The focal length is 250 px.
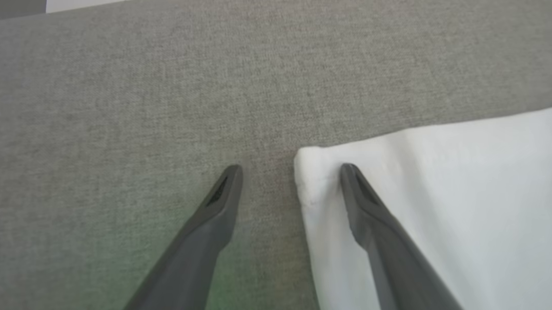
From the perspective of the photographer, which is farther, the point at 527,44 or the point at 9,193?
the point at 527,44

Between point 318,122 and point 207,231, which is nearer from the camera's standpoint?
point 207,231

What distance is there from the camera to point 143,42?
4.50 inches

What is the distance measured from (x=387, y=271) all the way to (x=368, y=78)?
0.08m

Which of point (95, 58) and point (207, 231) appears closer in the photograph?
point (207, 231)

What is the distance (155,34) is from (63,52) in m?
0.04

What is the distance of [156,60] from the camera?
112mm

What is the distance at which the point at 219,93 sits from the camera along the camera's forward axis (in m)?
0.11

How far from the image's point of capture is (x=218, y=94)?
0.356ft

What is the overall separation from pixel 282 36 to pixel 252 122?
0.152 feet

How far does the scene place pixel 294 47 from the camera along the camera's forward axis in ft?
0.38

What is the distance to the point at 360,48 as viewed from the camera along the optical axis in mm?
115

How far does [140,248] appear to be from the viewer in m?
0.09

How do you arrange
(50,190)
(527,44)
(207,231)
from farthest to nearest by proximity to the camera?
(527,44) → (50,190) → (207,231)

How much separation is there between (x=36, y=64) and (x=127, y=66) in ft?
0.14

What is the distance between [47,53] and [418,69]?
0.557 feet

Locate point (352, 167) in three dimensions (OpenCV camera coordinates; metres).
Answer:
(0.029, 0.005, 0.092)

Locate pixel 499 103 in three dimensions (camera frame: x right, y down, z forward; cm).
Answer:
(9.9, -2.3, 10.3)

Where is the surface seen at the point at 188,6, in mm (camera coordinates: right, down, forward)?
(-42, -73, 121)

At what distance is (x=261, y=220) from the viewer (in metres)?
0.09

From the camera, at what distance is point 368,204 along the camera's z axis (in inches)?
3.04

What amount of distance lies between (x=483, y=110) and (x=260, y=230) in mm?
107

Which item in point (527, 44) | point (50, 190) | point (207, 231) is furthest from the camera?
point (527, 44)
